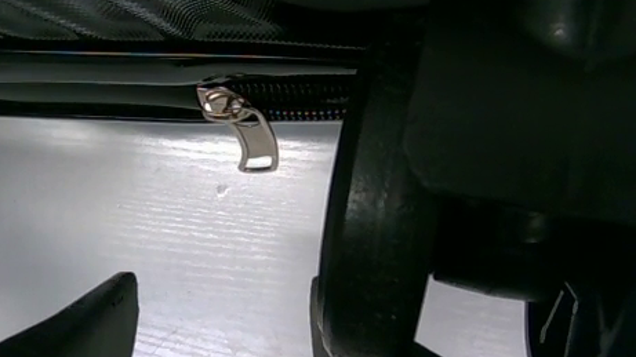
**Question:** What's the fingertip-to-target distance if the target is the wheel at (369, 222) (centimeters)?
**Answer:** 8.5 cm

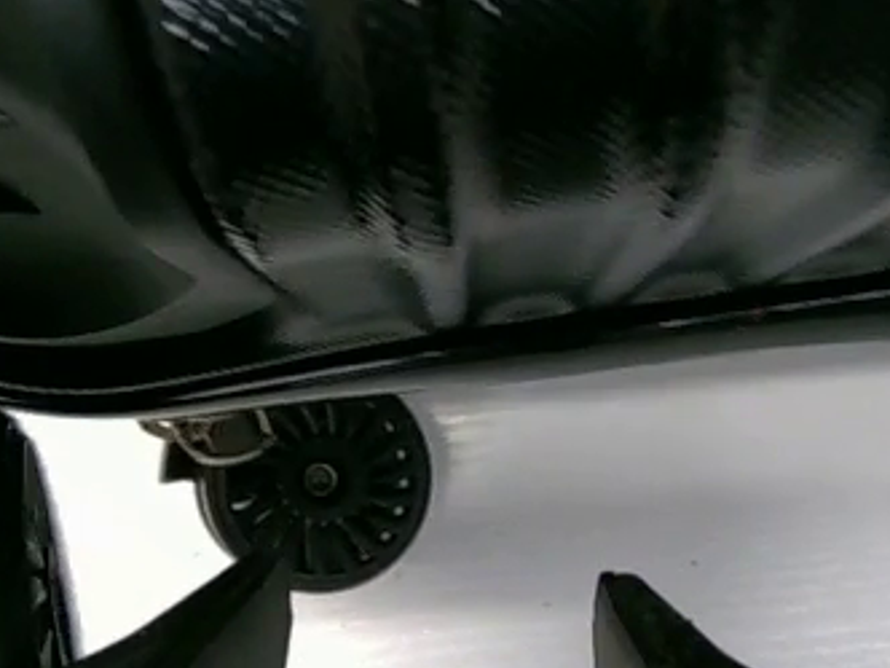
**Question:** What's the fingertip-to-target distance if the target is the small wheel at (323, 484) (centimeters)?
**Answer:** 11.5 cm

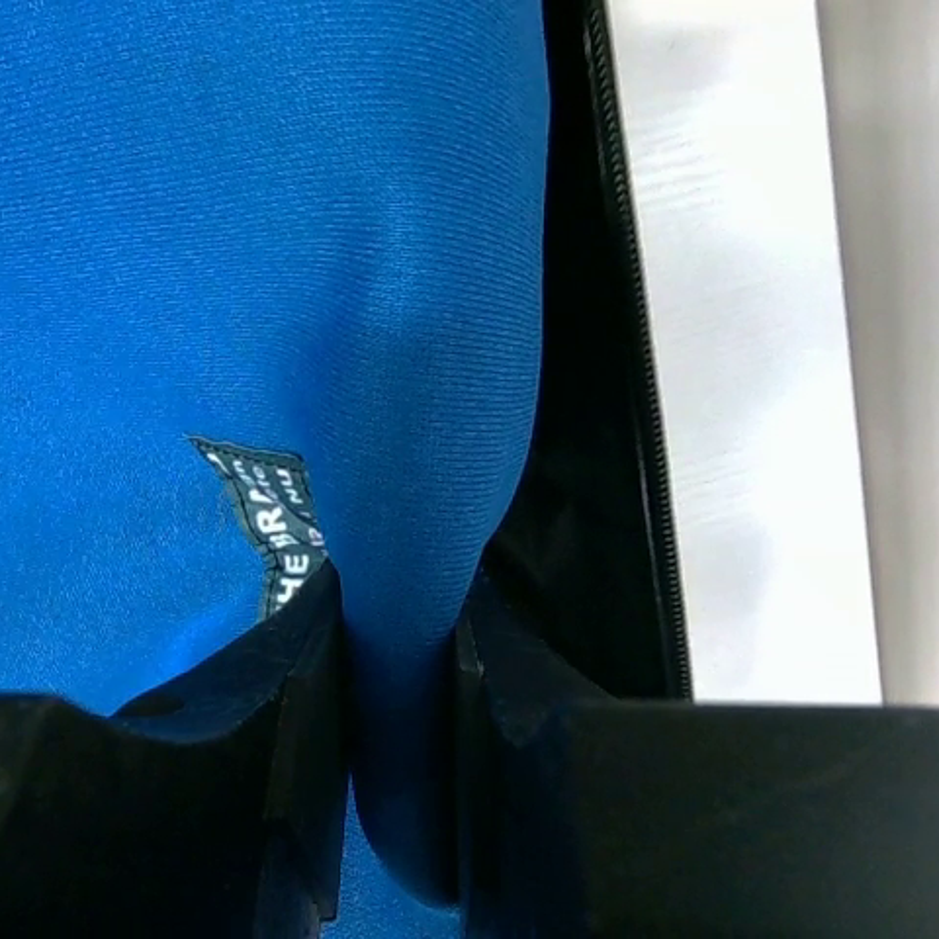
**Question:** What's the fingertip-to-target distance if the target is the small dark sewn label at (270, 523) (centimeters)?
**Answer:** 3.4 cm

